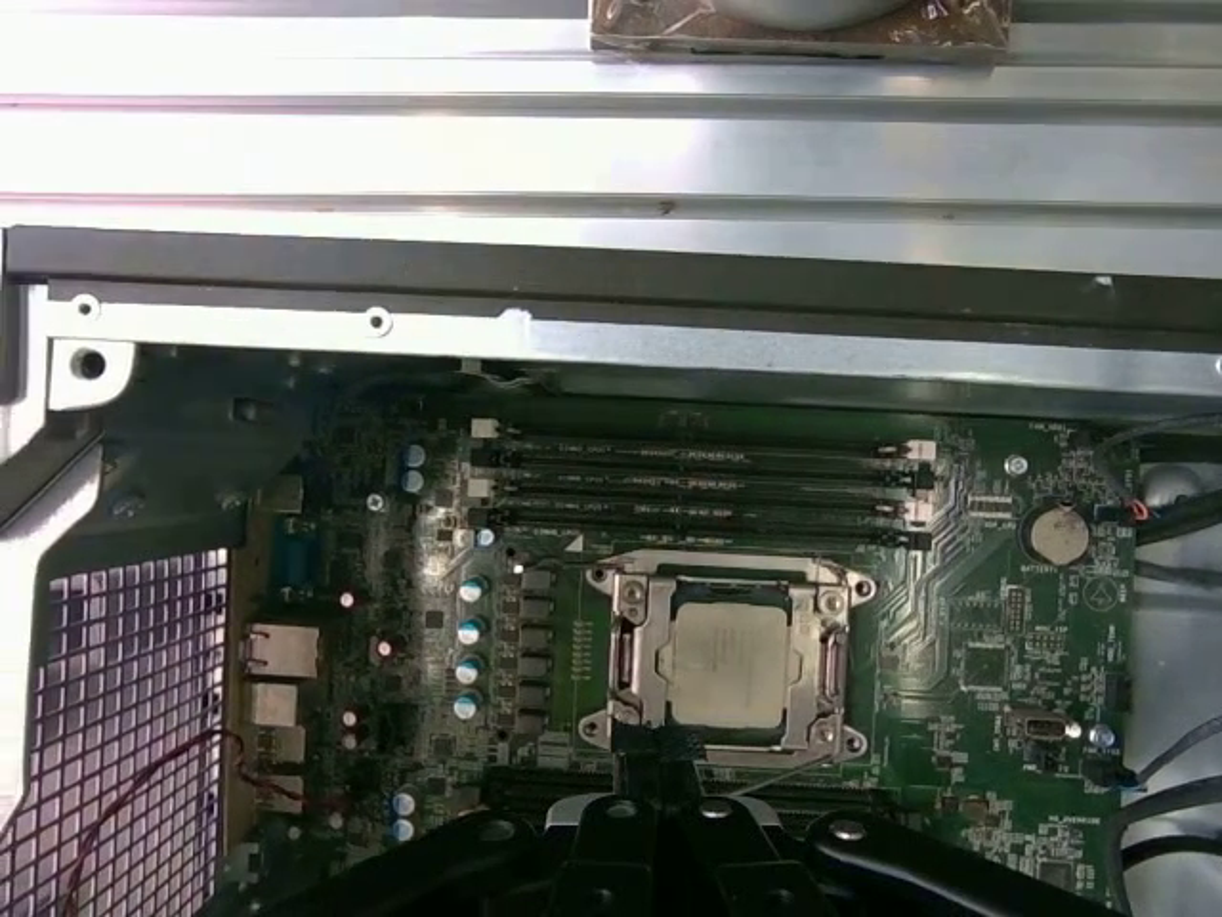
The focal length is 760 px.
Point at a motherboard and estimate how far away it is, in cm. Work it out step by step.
Location: (871, 606)
Endpoints: (246, 647), (1128, 643)
Apparent size = √((1128 - 246)² + (647 - 643)²) = 882 px
Physical size ≈ 30.6 cm
Distance from the camera = focal length × physical size / apparent size = 760 × 30.6 / 882 = 26.4 cm
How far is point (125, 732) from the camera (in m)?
0.19
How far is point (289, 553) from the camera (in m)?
0.27
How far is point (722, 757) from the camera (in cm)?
26.9
